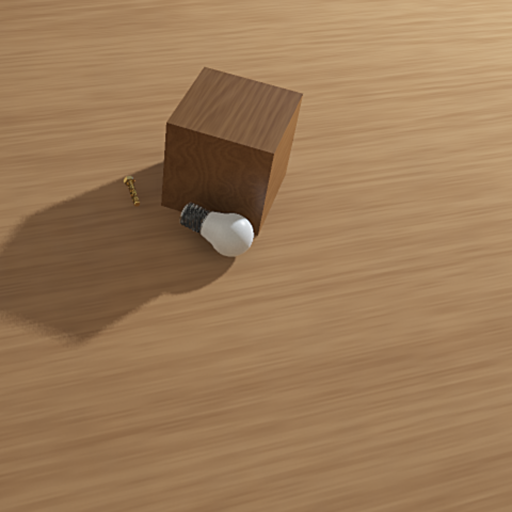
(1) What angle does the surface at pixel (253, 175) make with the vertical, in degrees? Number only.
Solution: 0
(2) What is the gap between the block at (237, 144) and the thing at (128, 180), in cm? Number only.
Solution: 1
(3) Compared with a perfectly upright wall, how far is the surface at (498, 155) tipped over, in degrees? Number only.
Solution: 90
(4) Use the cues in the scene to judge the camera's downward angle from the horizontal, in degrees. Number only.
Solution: 46
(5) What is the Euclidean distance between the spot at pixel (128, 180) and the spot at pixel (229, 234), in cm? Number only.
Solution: 7
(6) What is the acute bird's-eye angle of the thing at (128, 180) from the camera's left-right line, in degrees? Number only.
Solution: 71
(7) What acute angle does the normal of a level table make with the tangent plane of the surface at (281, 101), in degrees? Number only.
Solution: 90
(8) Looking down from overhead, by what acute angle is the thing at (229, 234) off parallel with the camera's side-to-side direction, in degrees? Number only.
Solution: 28
